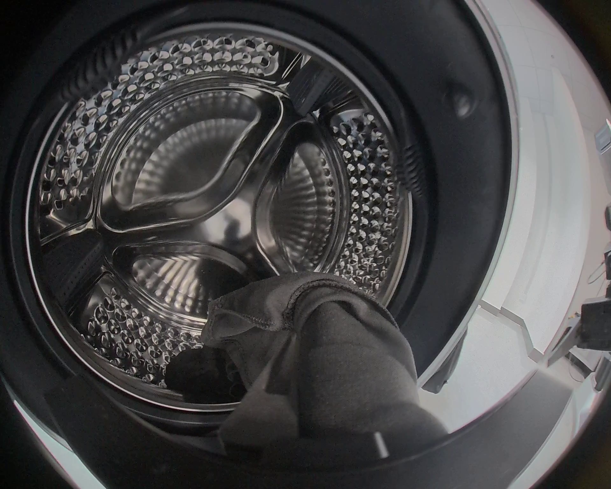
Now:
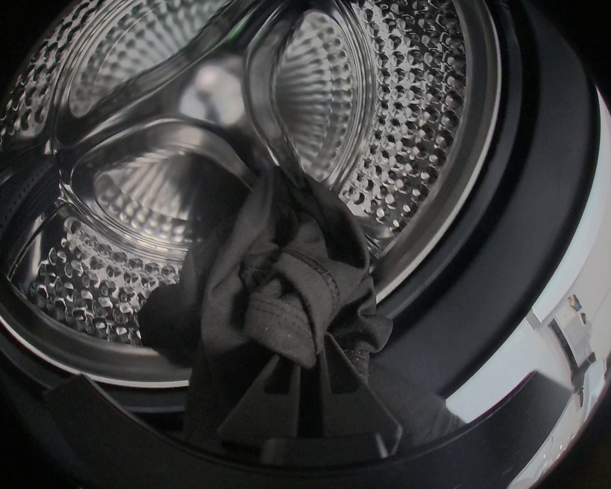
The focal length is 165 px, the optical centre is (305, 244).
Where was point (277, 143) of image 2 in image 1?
[273, 251]
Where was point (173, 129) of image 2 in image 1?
[201, 242]
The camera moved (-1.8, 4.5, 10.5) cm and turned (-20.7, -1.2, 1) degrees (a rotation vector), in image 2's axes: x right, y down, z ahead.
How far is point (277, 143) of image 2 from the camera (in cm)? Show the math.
In image 1: (273, 251)
Lens distortion: too large to triangulate
Estimated depth ≈ 21.7 cm
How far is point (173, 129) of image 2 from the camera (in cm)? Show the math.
In image 1: (201, 242)
Lens distortion: too large to triangulate
Estimated depth ≈ 13.4 cm
